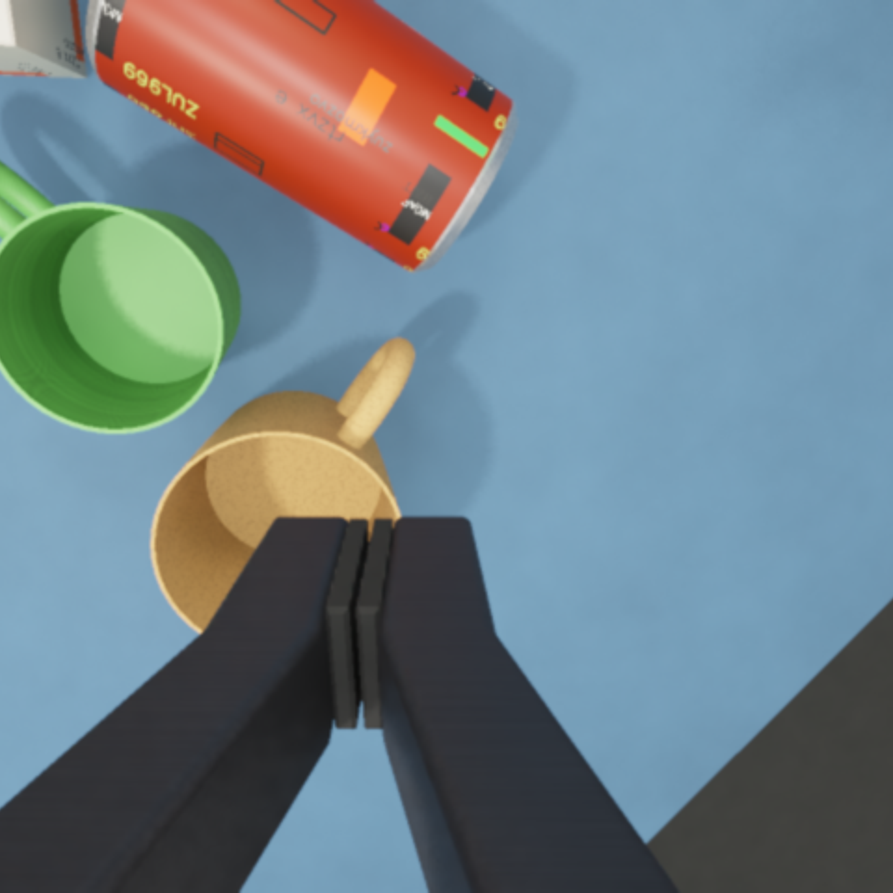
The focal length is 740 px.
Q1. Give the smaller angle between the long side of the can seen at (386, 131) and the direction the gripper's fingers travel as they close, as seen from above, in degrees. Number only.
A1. 32

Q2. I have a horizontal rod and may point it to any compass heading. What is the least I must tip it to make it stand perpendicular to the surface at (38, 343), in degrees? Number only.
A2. 2

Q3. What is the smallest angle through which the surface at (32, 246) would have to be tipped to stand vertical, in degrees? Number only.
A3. 2

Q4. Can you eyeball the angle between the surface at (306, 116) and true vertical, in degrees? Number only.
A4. 74

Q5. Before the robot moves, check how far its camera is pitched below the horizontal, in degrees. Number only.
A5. 70

